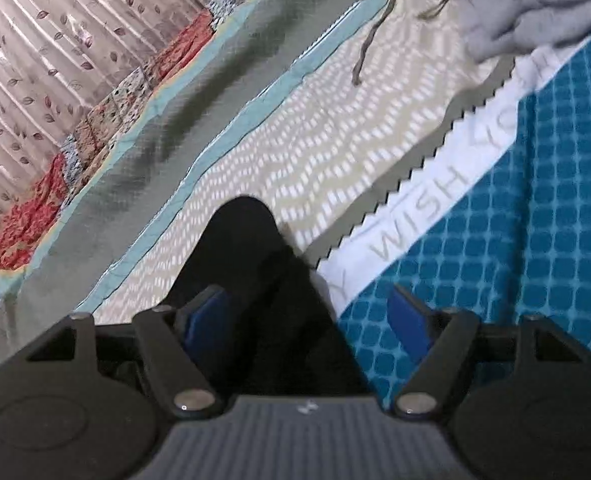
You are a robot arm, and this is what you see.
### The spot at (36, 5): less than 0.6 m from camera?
Nope.

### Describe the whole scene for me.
A dark gripper reaches in from the bottom of the view over a surface covered with patterned fabrics. A piece of black cloth lies by the gripper, and a soft grey item is in the top right corner. The fabrics include striped, floral and textured areas, and one pale strip has printed lettering.

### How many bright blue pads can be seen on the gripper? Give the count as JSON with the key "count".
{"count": 2}

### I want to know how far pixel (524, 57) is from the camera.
Approximately 0.170 m.

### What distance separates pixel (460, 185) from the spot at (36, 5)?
Approximately 1.538 m.

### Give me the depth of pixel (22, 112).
Approximately 1.142 m.

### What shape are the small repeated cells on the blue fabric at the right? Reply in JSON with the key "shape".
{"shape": "square"}

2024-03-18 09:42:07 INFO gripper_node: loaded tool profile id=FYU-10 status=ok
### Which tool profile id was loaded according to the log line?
FYU-10

